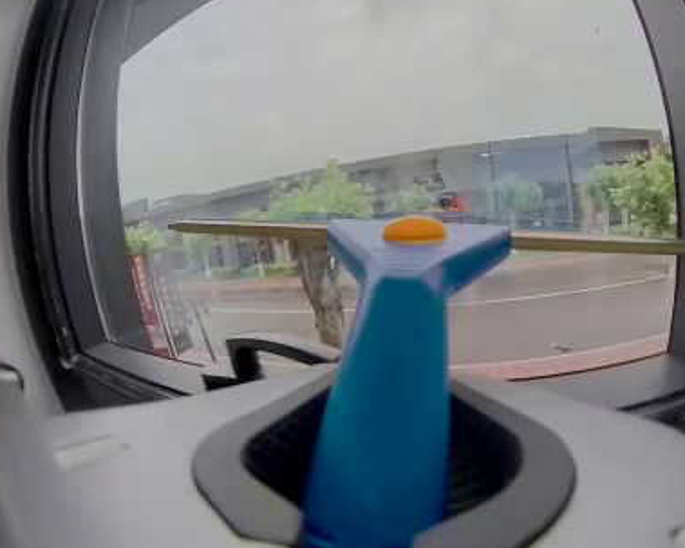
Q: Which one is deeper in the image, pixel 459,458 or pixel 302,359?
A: Farther: pixel 302,359
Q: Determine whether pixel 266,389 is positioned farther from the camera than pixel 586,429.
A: Yes.
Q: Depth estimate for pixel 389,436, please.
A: The camera is 6.7 cm from pixel 389,436.
